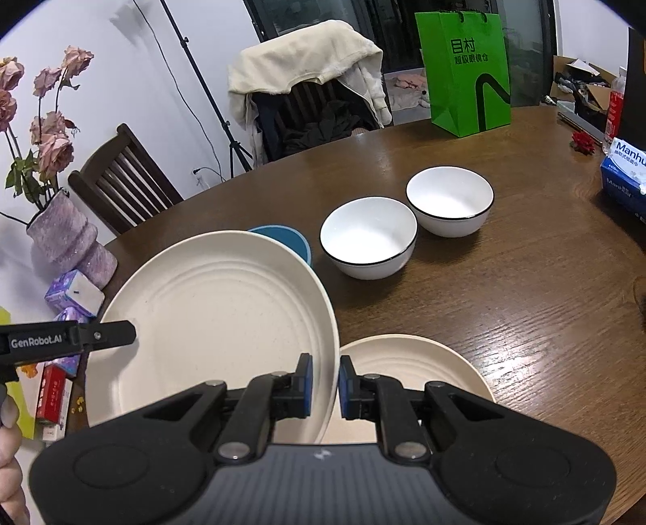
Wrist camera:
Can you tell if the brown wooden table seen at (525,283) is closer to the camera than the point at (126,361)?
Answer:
Nope
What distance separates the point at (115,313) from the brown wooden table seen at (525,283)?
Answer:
Around 16.4 inches.
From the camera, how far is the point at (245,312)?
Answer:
7.3 inches or so.
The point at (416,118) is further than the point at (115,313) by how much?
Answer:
About 77.8 inches.
